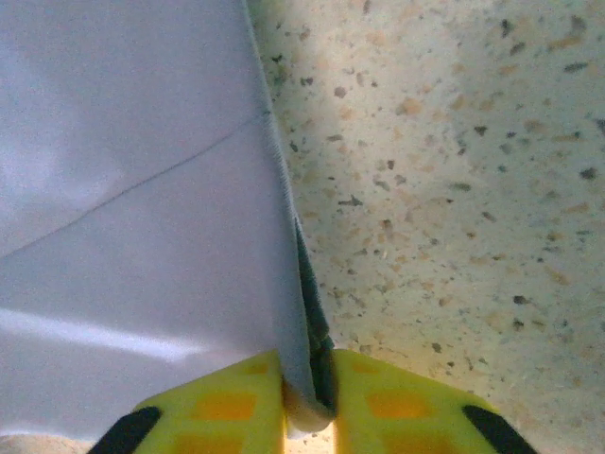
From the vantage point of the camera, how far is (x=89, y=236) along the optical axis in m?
0.125

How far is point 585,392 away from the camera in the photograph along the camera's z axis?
0.069 m

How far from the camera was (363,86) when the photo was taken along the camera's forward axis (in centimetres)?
7.0

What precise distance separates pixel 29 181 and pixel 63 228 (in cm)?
1.9

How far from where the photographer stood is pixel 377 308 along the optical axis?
86mm

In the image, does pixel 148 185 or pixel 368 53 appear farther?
pixel 148 185

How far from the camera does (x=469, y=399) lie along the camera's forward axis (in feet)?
0.213

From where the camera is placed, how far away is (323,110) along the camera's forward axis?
0.248 feet

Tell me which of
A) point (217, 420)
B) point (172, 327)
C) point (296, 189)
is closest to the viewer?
point (217, 420)

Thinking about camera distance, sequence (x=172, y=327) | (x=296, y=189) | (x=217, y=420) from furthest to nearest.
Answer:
1. (x=172, y=327)
2. (x=296, y=189)
3. (x=217, y=420)

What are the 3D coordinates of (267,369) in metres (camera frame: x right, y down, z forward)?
(-0.008, 0.029, 0.079)

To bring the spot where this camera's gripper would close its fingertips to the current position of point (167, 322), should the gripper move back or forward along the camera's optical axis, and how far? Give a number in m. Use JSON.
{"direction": "forward", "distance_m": 0.026}

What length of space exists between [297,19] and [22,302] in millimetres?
179

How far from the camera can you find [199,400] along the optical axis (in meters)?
0.068

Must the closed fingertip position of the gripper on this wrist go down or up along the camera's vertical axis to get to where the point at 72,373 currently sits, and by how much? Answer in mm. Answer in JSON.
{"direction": "down", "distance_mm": 33}

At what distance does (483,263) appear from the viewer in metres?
0.070

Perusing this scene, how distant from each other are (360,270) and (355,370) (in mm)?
21

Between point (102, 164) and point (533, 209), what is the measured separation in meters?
0.109

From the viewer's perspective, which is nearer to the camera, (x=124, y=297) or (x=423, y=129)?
(x=423, y=129)

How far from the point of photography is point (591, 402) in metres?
0.069

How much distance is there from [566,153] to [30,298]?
20.2 cm

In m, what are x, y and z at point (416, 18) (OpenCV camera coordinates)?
(0.019, -0.036, 0.062)

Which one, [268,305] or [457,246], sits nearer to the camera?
[457,246]

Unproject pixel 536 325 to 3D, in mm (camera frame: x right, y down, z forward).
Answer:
(44, 18, 69)

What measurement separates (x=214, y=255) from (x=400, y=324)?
1.99 inches

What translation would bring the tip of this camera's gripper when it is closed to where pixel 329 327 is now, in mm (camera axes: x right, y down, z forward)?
(5, -10, 1)

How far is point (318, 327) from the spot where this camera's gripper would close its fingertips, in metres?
0.012
